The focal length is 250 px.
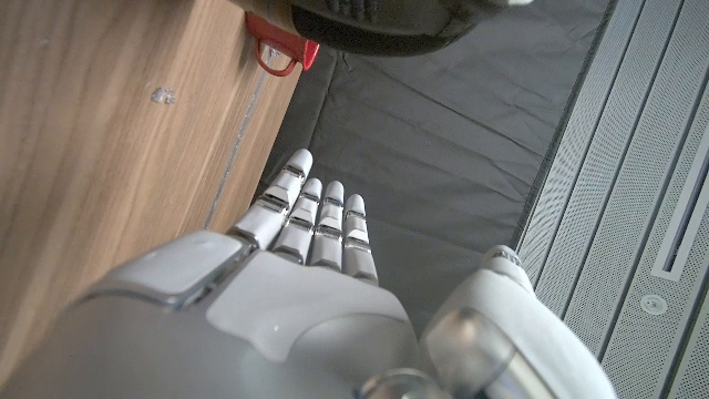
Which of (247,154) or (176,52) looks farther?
(247,154)

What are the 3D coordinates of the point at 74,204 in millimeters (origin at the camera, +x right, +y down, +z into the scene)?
(-201, -2, 174)

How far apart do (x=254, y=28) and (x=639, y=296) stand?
162.0 centimetres

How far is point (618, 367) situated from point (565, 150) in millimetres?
1021

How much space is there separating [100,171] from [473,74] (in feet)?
2.921

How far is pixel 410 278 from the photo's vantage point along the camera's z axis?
32.21 inches

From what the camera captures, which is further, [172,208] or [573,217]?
[573,217]

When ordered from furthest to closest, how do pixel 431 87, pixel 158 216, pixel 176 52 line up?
pixel 431 87 > pixel 158 216 > pixel 176 52

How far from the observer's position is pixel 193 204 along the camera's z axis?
349 mm

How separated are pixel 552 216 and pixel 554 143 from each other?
820 millimetres

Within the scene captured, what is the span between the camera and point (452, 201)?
2.668 ft

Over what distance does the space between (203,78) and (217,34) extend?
0.147 feet

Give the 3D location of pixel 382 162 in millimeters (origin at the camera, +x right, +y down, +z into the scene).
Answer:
(73, -130, 755)

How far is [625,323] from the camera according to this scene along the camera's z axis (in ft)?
3.482

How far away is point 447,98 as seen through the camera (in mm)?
770

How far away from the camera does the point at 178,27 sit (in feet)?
0.680

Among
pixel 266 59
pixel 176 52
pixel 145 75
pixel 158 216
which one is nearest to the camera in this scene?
pixel 145 75

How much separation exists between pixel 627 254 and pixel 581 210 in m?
0.312

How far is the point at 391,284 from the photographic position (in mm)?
808

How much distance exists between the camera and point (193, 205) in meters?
0.351

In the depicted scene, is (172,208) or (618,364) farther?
(618,364)

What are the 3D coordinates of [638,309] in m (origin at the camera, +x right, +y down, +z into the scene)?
(1.180, 0.396, 1.038)

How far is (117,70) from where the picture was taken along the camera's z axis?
0.169 meters
